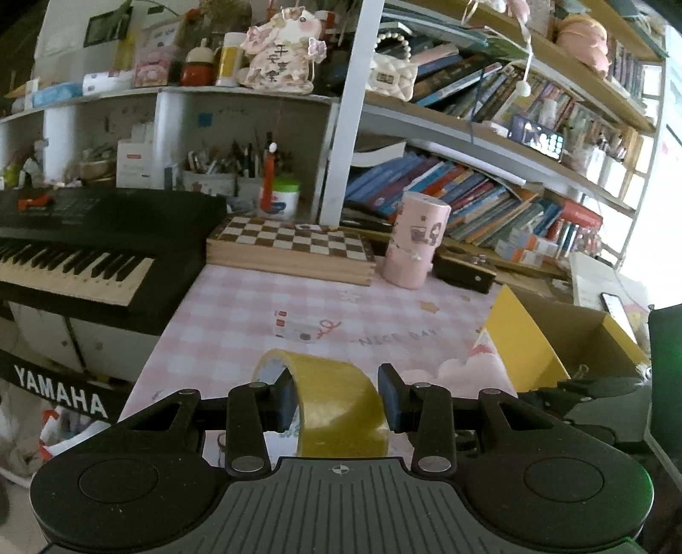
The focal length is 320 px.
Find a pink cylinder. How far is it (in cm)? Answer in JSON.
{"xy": [422, 218], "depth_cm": 51.0}
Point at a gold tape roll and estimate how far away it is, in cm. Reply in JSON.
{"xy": [339, 402], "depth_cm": 11.4}
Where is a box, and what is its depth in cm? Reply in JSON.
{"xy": [133, 160], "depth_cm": 60.3}
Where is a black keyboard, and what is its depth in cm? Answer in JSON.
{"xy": [117, 258], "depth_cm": 42.5}
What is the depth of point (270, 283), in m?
0.492
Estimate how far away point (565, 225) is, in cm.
76.8
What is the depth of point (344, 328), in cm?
43.0
